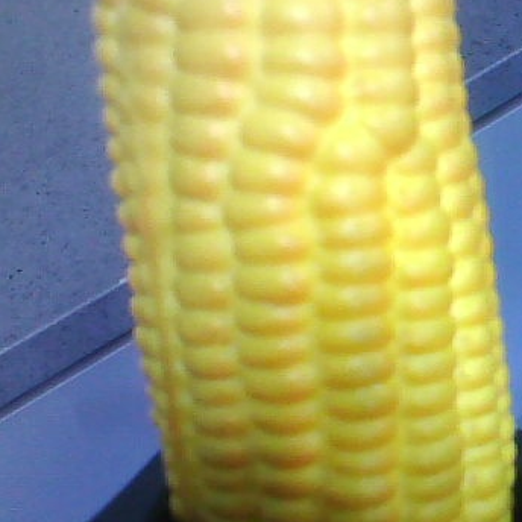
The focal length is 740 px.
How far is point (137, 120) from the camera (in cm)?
8.2
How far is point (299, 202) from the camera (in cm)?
7.7
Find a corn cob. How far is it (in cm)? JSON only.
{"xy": [296, 179], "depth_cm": 7.6}
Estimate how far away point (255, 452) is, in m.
0.083
